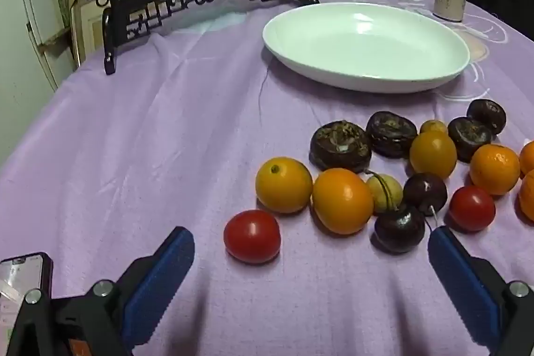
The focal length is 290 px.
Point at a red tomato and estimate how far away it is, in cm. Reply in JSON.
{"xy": [251, 232], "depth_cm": 14.4}
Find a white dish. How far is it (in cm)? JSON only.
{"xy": [350, 46], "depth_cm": 35.9}
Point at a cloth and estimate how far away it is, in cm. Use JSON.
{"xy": [337, 344], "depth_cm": 12.2}
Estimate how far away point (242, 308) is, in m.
0.137
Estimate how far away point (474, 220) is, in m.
0.155
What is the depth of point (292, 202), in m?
0.169
